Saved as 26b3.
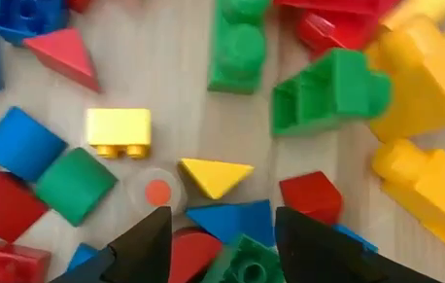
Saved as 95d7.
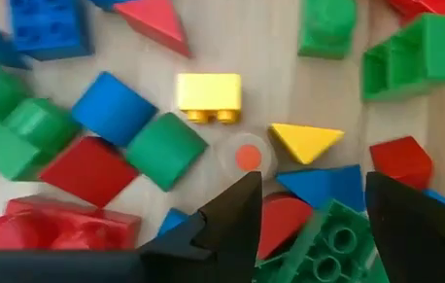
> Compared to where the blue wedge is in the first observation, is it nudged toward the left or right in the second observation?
right
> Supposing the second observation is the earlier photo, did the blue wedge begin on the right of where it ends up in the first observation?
yes
